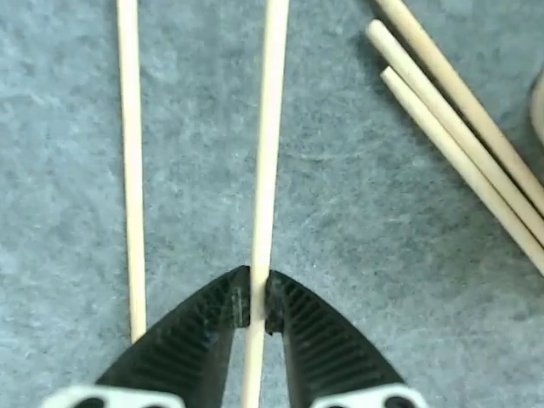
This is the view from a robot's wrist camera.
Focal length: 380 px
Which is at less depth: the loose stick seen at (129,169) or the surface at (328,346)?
surface at (328,346)
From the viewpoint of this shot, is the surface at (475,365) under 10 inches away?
Yes
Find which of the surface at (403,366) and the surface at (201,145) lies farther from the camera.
surface at (403,366)
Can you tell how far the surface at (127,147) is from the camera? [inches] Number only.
5.3
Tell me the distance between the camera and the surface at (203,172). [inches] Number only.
5.5
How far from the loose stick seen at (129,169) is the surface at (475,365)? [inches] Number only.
6.5
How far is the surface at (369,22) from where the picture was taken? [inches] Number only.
4.9
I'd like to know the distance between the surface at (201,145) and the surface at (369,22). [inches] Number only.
2.7
